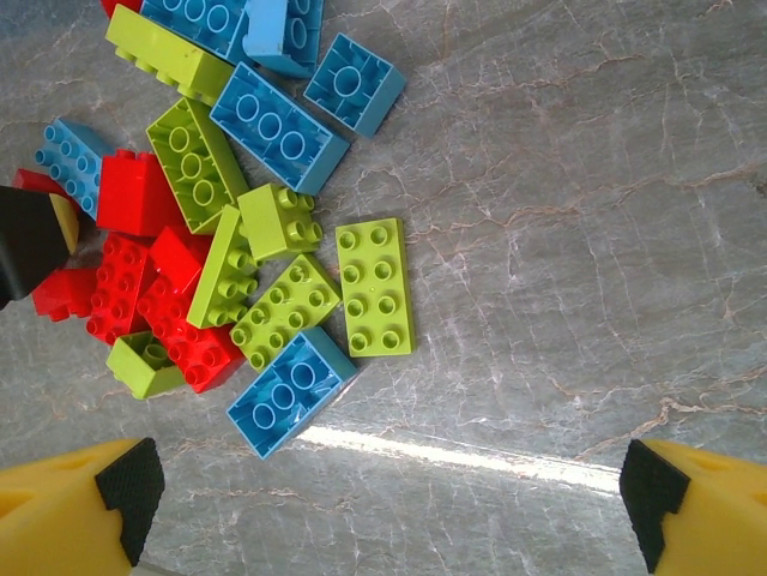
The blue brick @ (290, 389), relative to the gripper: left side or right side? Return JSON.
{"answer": "left"}

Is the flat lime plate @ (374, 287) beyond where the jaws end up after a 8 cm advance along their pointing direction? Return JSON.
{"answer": true}

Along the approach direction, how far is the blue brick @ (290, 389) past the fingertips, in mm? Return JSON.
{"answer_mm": 112}

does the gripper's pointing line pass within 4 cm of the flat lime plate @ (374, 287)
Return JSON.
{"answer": true}

